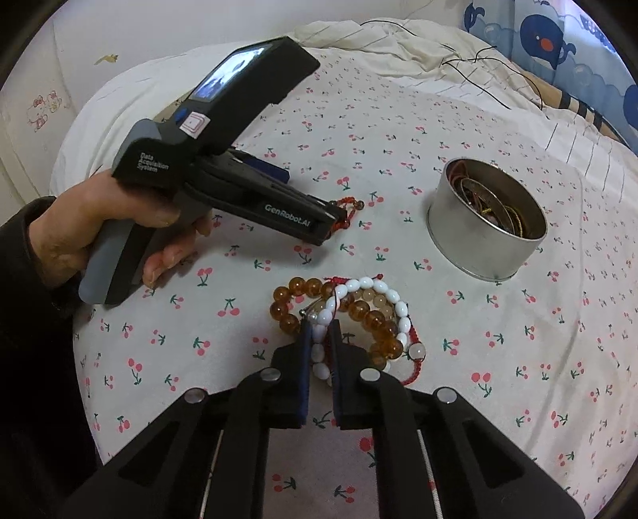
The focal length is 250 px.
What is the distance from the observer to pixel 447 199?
15.3 cm

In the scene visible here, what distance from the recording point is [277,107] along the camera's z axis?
353 mm

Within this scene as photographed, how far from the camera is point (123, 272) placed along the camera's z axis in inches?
5.11

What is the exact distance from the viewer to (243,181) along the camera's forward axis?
11.0cm

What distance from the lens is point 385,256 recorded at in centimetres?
17.4

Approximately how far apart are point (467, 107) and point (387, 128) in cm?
26.7

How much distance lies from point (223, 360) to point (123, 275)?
0.10m

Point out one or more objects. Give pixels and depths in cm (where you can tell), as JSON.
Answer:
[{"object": "red bracelet", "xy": [351, 208]}, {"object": "amber bead bracelet", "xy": [295, 288]}, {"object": "round metal tin", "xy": [485, 224], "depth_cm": 12.8}, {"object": "whale-print fabric", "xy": [558, 40]}, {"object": "white bead bracelet", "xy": [365, 283]}]

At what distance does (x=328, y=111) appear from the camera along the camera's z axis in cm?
32.1

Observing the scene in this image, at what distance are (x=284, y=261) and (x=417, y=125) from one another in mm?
270

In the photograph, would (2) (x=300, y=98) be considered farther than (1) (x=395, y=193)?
Yes

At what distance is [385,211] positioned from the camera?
19.9 centimetres

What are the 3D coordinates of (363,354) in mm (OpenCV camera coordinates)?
(18, 35, 93)

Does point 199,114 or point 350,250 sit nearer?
point 199,114

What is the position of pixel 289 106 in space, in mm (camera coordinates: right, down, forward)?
(-53, -278, 358)

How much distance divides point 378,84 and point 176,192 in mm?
553

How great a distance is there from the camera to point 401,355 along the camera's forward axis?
0.13m

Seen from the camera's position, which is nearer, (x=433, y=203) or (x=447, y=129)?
(x=433, y=203)
